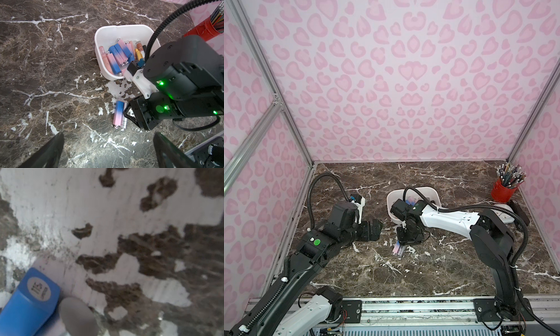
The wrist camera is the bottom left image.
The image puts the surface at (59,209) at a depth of 0.083 m.
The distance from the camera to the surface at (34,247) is 0.090 m.
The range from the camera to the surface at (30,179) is 0.077 m.
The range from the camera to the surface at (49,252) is 0.092 m.
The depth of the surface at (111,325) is 0.111 m.
